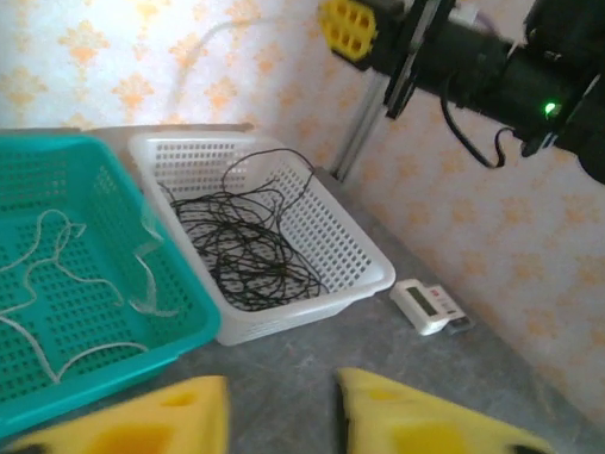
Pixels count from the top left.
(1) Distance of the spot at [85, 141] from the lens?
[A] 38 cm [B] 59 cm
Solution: [B]
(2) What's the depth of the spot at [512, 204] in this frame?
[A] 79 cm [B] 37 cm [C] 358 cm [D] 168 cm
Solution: [A]
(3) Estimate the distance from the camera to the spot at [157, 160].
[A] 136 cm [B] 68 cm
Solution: [B]
